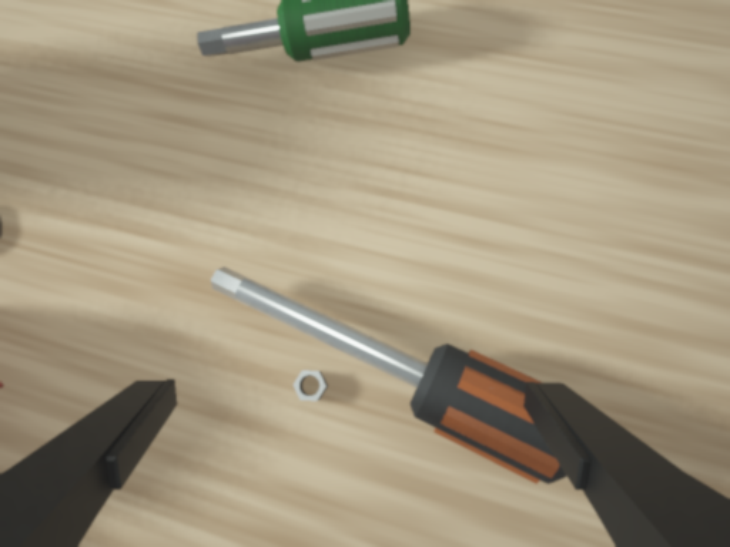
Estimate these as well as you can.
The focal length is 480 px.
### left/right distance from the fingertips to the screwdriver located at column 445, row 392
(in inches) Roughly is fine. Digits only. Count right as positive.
1

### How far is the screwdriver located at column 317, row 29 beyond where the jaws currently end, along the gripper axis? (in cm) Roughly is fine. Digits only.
8

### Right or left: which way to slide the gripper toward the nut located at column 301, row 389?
left

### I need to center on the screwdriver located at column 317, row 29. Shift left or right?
left

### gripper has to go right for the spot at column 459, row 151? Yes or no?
yes

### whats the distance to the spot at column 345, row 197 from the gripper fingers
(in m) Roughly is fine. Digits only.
0.08

